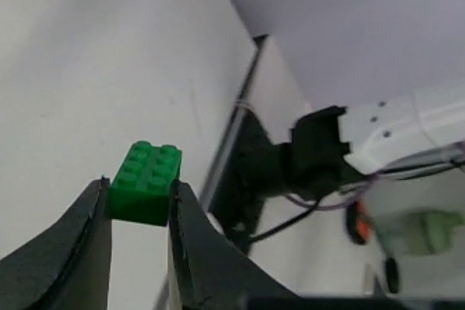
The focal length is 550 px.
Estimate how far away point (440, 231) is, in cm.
107.6
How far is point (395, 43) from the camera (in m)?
0.817
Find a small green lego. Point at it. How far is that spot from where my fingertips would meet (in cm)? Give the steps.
Where the fingertips would meet: at (139, 191), depth ≈ 14.9 cm
Small green lego: at (150, 171), depth ≈ 14.9 cm
Forward = object depth - fingertip depth = 14.9 - 14.9 = 0.0 cm
Right of the fingertips ≈ 0.3 cm
Down from the fingertips ≈ -0.5 cm
Total distance = √(forward² + right² + down²) = √(0.0² + 0.3² + (-0.5)²) = 0.6 cm
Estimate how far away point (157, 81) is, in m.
0.589
